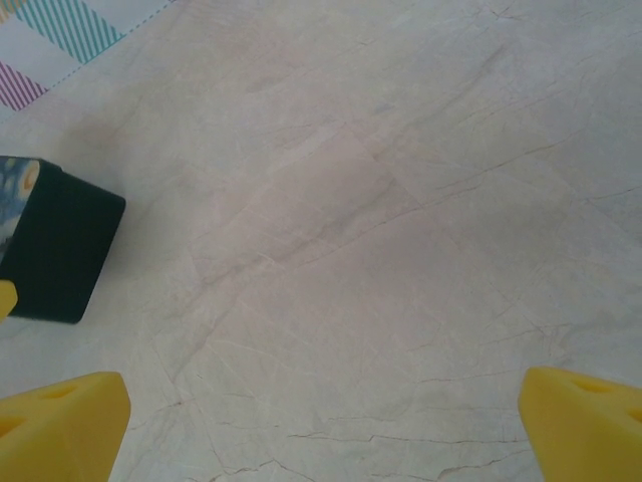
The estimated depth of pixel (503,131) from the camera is 21 cm.
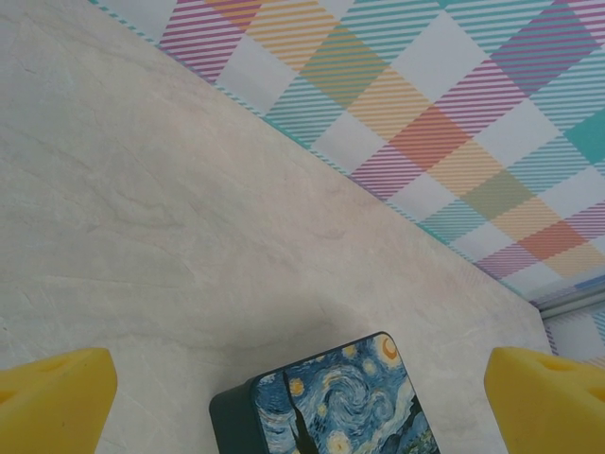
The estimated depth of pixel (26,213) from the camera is 30 cm.
